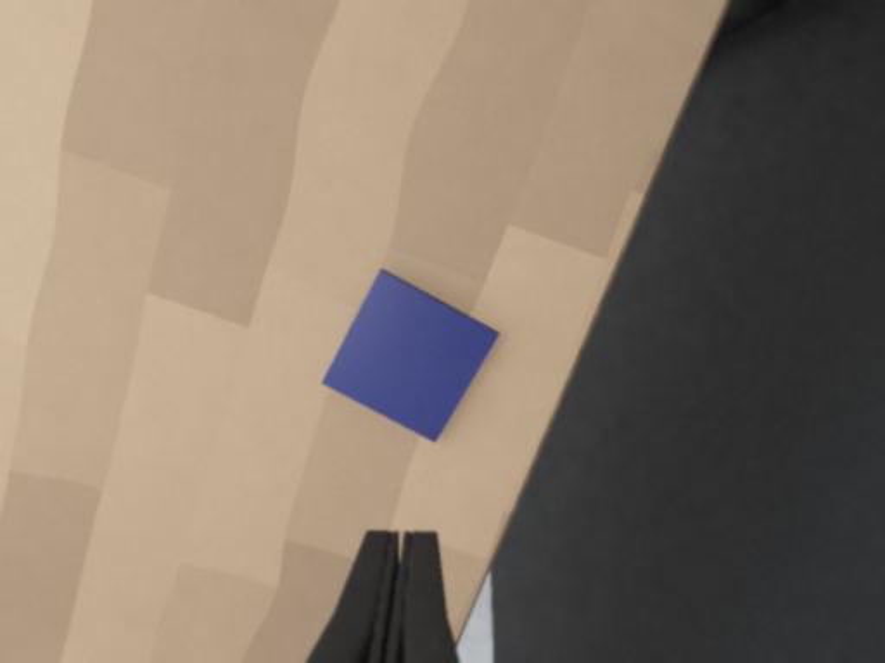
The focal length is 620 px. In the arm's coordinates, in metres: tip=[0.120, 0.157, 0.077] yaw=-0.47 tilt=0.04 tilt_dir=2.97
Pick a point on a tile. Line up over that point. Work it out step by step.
Tile: at (408, 356)
Going straight down, the gripper lands at: (440, 367)
Offset right in the picture ≈ -0.013 m
Offset up in the picture ≈ 0.005 m
Picture right, in the arm's axes = (cos(yaw), sin(yaw)) = (cos(-0.47), sin(-0.47)) = (0.892, -0.453)
Picture up, in the arm's axes = (-sin(yaw), cos(yaw)) = (0.453, 0.892)
Move = offset right · picture right + offset up · picture up = -0.013 · (0.892, -0.453) + 0.005 · (0.453, 0.892) = (-0.009, 0.010) m
Target = tip + move = (0.120, 0.157) + (-0.009, 0.010) = (0.111, 0.167) m
Distance to move = √((-0.009)² + 0.010²) = 0.013 m
Already lined up (within 0.02 m)? 0.013 < 0.02, so yes
